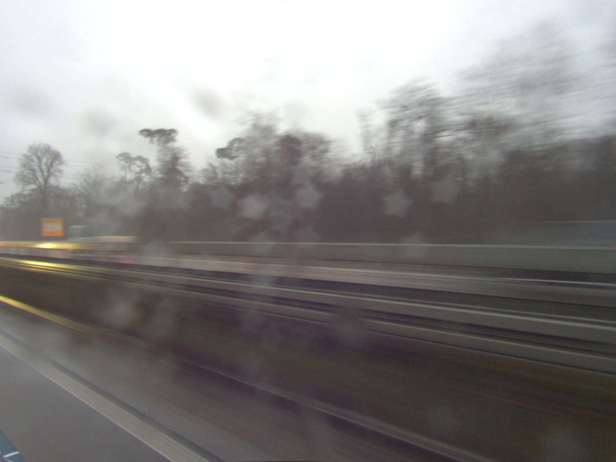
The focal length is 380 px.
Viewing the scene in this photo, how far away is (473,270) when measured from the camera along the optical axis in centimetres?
346

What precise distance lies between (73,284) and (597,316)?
10950 mm

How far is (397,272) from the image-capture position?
3731mm

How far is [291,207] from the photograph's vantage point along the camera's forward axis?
4.64m

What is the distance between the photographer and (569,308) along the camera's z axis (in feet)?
11.3

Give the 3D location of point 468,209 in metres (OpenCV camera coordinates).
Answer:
(1.39, -0.19, 3.44)

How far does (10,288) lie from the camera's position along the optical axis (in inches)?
378

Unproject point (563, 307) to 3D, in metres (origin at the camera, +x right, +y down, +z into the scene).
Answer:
(2.19, 0.64, 3.46)

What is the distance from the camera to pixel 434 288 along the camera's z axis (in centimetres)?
411

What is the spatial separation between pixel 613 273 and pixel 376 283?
6.95 ft

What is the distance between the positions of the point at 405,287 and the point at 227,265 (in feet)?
7.98

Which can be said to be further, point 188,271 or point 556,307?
point 188,271

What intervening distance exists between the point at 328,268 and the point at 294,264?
1.78 ft

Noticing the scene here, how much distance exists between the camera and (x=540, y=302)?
11.7ft

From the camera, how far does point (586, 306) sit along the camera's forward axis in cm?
309

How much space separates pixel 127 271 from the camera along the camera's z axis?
743cm

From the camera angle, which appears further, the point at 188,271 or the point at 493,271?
the point at 188,271

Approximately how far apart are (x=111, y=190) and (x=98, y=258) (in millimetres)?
5452

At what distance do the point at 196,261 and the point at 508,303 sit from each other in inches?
169

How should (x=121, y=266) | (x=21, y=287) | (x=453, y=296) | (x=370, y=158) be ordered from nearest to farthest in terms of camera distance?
1. (x=453, y=296)
2. (x=121, y=266)
3. (x=21, y=287)
4. (x=370, y=158)

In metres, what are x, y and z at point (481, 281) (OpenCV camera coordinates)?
(1.49, 0.42, 3.41)

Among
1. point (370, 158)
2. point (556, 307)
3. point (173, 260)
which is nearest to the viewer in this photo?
point (556, 307)

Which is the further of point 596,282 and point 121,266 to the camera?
point 121,266
